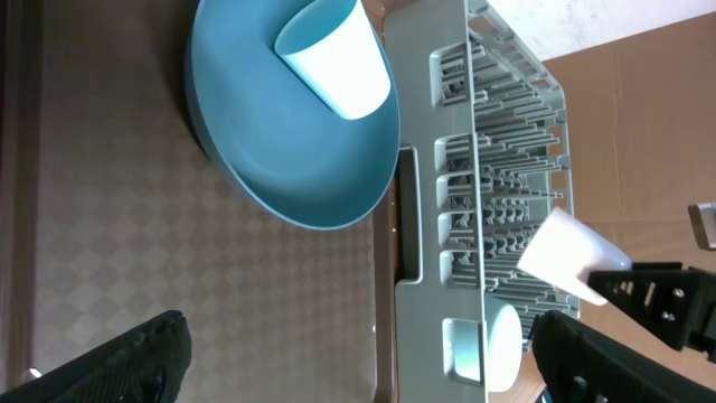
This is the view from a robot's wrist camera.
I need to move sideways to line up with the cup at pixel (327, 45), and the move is 25 mm to the left.
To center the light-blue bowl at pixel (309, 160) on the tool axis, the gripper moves 45 mm to the left and 36 mm down.
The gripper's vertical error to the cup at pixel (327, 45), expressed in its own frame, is 58 mm up.
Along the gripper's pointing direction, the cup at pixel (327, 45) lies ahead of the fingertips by 222 mm.
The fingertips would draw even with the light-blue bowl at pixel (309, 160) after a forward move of 233 mm.
